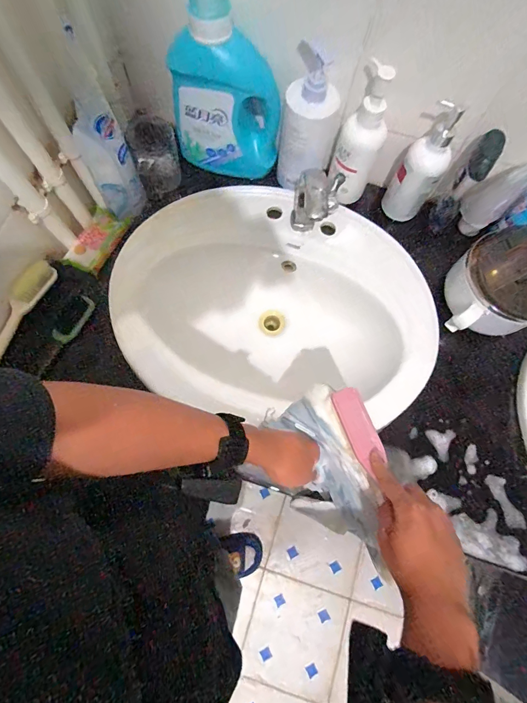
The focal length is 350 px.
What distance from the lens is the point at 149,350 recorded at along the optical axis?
1.860 feet

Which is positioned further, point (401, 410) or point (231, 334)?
point (231, 334)

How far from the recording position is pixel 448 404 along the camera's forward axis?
57.2 cm

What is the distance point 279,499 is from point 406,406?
2.632ft

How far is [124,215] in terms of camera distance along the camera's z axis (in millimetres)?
620

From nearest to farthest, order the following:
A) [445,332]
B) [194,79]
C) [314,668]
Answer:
[194,79] < [445,332] < [314,668]

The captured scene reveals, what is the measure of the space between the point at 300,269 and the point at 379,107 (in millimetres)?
264

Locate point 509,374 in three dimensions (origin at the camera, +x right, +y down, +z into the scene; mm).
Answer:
(405, 37, 582)

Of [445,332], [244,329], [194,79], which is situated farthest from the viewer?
[244,329]

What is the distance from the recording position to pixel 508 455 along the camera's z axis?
550mm

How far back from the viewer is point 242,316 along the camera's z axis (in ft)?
2.334

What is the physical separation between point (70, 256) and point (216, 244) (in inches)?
9.56

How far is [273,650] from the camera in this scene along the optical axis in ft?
3.627

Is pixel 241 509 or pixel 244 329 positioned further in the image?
pixel 241 509

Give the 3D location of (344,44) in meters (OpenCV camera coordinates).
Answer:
(0.118, -0.445, 0.513)

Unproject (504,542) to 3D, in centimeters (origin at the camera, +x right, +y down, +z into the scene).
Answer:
(35.4, 27.9, 51.9)

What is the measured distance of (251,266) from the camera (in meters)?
0.660

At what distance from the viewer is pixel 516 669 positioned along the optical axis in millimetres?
980

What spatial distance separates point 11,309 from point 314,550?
1.117 m

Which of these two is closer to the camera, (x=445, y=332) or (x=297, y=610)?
(x=445, y=332)

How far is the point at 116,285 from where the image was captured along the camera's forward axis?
1.975 ft

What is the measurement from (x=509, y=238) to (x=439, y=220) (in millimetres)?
116

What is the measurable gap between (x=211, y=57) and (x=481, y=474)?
71.1 centimetres
